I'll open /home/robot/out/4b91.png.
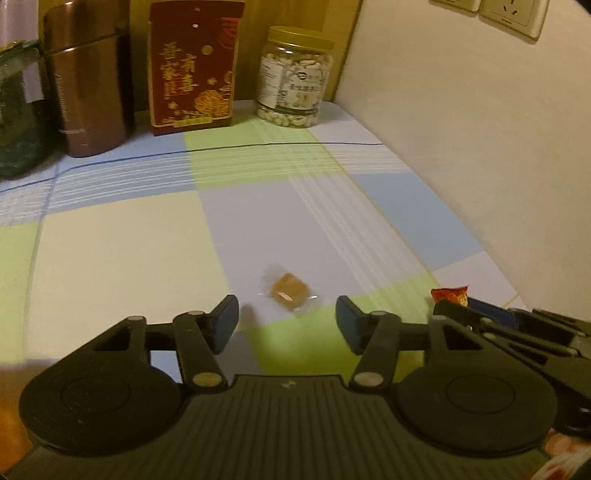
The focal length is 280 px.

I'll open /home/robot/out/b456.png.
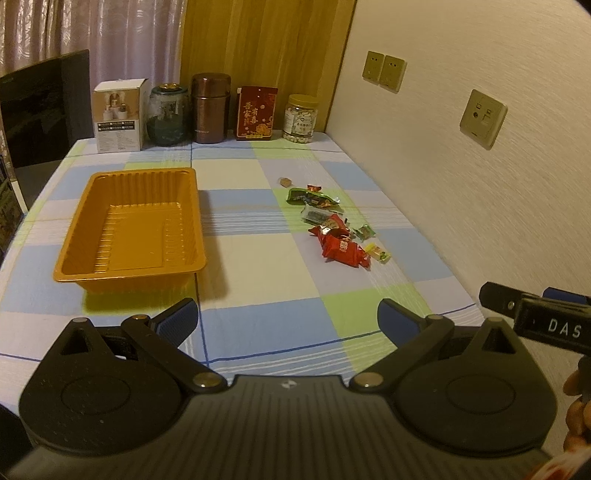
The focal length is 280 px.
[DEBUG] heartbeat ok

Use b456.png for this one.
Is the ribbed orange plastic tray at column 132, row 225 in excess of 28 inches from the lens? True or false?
false
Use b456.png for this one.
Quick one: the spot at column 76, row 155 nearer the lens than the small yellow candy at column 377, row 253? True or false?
false
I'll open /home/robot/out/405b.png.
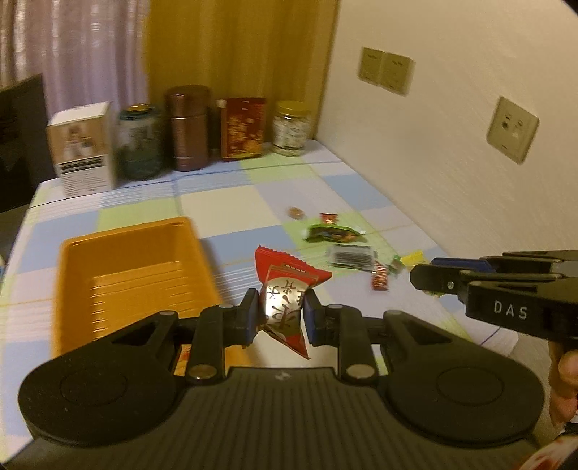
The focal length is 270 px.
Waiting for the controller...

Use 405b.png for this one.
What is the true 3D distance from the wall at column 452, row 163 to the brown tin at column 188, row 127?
roughly 22.3 inches
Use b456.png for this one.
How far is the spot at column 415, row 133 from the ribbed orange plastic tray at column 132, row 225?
roughly 24.4 inches
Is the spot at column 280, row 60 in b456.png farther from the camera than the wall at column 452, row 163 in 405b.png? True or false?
true
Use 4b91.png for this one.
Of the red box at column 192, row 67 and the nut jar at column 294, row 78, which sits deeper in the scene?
the nut jar
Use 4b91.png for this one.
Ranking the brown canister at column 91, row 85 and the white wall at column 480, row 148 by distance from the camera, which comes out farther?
the white wall
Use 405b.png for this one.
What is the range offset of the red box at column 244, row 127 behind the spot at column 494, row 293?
roughly 20.7 inches
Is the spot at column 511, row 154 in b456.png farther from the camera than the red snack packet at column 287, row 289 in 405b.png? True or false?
true
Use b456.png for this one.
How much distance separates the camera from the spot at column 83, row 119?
roughly 30.7 inches
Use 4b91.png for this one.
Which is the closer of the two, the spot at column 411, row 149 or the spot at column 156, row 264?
the spot at column 156, row 264
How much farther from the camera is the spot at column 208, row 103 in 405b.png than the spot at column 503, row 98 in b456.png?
9.6 inches
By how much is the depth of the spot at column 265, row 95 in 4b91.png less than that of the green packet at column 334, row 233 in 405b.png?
4.7 inches
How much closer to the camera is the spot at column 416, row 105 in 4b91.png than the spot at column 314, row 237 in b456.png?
6.7 inches
